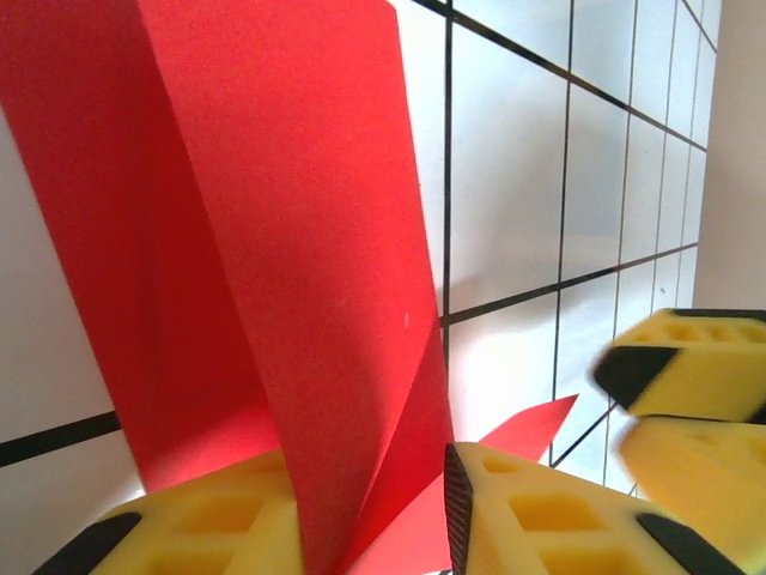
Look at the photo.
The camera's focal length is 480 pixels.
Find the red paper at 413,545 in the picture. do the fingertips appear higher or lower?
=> Higher
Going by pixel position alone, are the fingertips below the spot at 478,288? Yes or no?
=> Yes
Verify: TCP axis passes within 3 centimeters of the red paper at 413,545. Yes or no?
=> No
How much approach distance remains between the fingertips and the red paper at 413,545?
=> 1.2 inches
